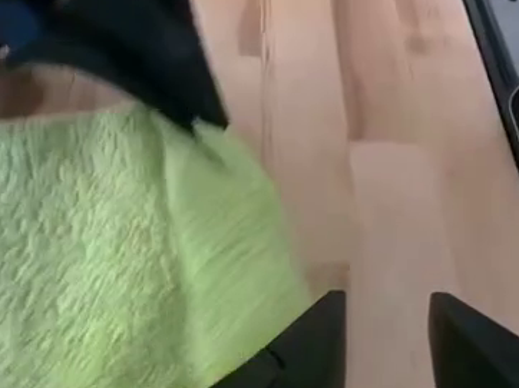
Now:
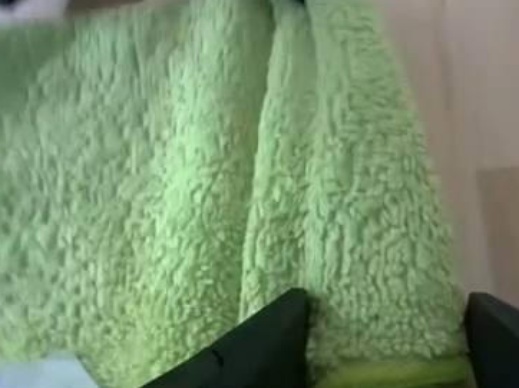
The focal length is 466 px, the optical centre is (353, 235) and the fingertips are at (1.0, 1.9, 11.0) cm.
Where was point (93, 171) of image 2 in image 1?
out of view
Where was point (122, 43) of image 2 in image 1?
[17, 151]
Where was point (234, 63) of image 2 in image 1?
[125, 181]
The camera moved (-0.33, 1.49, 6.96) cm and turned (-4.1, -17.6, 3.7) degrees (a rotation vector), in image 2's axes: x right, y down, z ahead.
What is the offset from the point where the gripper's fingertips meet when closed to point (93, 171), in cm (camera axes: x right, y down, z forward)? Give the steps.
In image 1: out of view, so can't triangulate
Depth ~ 13.6 cm
Right of the camera = (x - centre x) * depth / focal length = (93 - 353) * 13.6 / 466 = -7.6 cm
Down from the camera = (y - centre y) * depth / focal length = (171 - 235) * 13.6 / 466 = -1.9 cm
From the fingertips = (right, down, depth) - fingertips = (-7.6, -1.9, 13.6) - (1.0, 1.9, 11.0) = (-8.6, -3.8, 2.6) cm
Between the fingers? no
